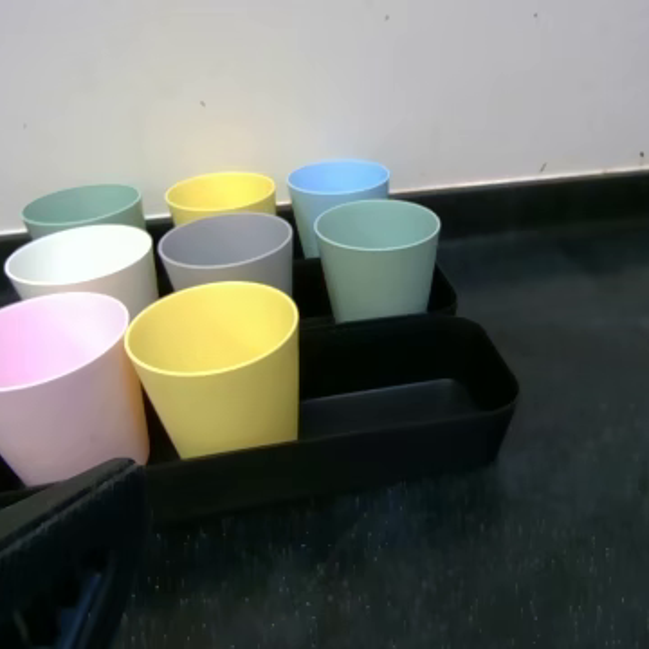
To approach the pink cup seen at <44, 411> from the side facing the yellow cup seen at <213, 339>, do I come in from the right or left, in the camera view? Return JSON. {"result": "right"}
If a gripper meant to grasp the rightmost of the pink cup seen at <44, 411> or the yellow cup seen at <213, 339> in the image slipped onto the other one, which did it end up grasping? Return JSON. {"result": "the pink cup"}
